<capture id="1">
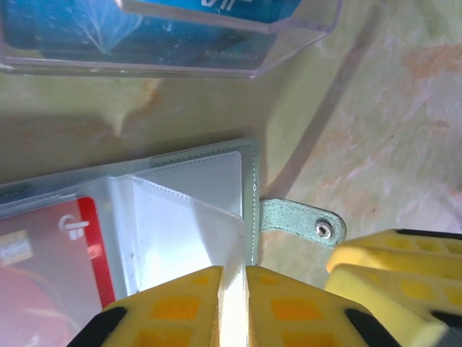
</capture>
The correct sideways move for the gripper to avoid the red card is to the right.
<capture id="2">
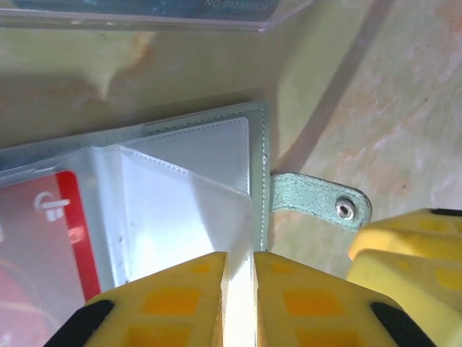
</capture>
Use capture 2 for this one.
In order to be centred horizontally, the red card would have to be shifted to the right.
